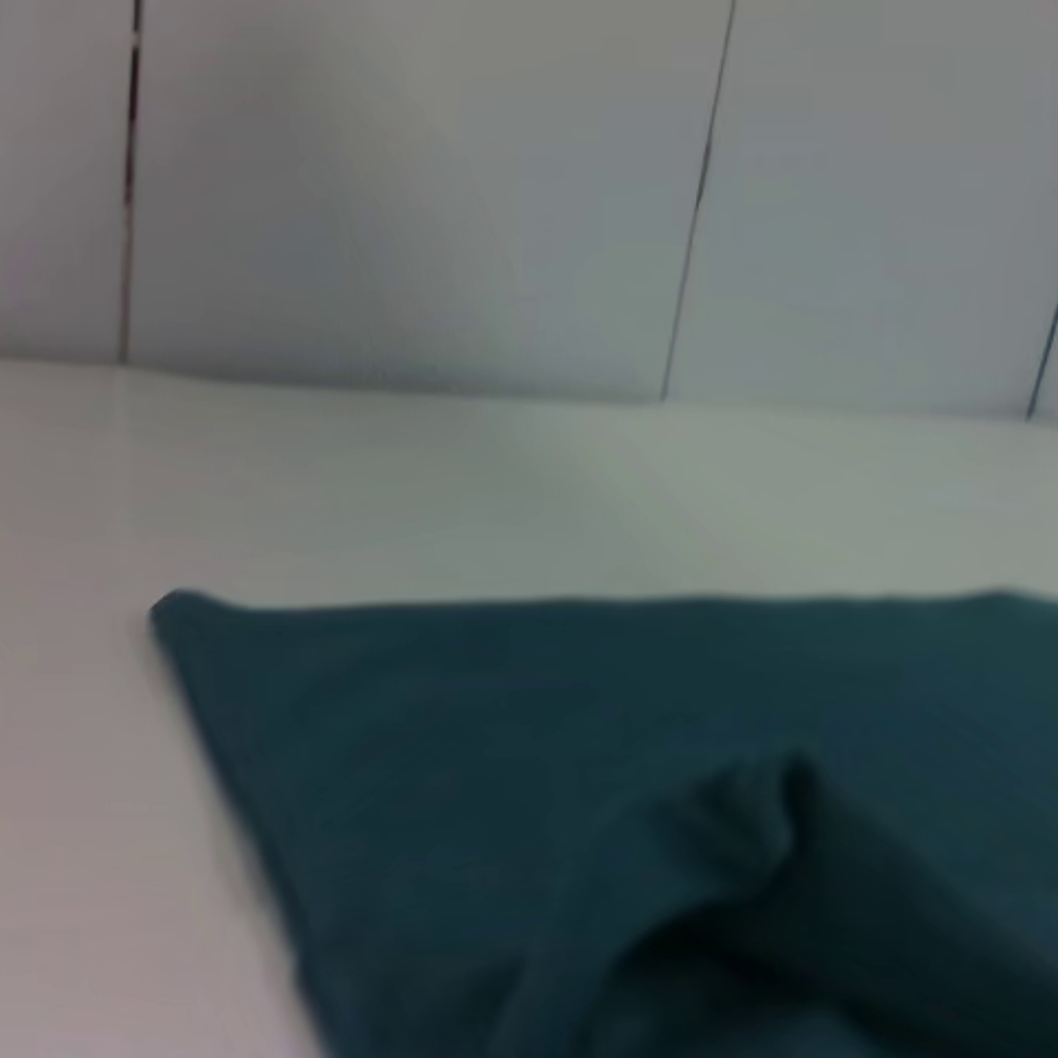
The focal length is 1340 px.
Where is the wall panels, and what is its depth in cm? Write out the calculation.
Location: (424, 179)
Opposite edges: (138, 181), (691, 200)
Size in pixels = sqrt((691 - 138)**2 + (200 - 181)**2) = 553 px
Real size ~ 38.2 cm
Depth = focal length * real size / size in pixels = 1340 * 38.2 / 553 = 92.6 cm
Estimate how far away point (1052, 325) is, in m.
1.178
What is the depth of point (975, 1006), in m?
0.329
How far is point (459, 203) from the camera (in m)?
0.912
